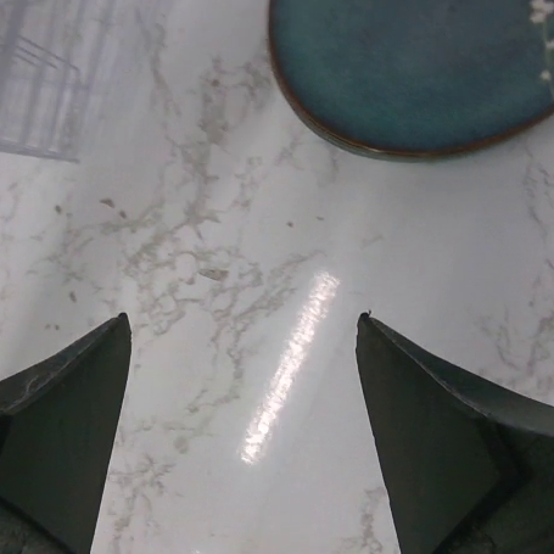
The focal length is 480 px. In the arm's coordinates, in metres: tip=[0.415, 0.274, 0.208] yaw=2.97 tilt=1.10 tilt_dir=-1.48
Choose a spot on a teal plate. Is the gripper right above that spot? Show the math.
Teal plate: at (414, 61)
Where the gripper would land: (370, 337)
Gap right in the picture ≈ 0.042 m
Gap up in the picture ≈ 0.172 m
Picture right, in the arm's axes = (cos(yaw), sin(yaw)) = (cos(2.97), sin(2.97)) = (-0.985, 0.171)
Picture up, in the arm's axes = (-sin(yaw), cos(yaw)) = (-0.171, -0.985)
Move = gap right × picture right + gap up × picture up = 0.042 × (-0.985, 0.171) + 0.172 × (-0.171, -0.985) = (-0.071, -0.162) m
Goal = tip + move = (0.415, 0.274) + (-0.071, -0.162) = (0.344, 0.112) m
Distance to move = √((-0.071)² + (-0.162)²) = 0.177 m
Lined up (within 0.02 m)? 0.177 ≥ 0.02, so no
